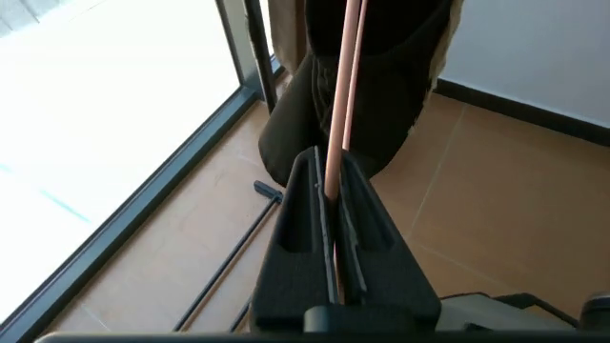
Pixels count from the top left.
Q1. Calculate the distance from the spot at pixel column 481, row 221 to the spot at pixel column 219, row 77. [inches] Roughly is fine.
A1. 53 inches

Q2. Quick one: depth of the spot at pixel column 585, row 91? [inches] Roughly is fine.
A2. 45 inches

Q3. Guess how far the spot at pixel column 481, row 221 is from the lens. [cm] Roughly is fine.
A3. 116 centimeters

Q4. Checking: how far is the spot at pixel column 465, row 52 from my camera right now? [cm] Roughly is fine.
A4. 128 centimeters

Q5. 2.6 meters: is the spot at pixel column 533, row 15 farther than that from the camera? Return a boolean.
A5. False

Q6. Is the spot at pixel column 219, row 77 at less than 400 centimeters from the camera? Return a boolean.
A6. True

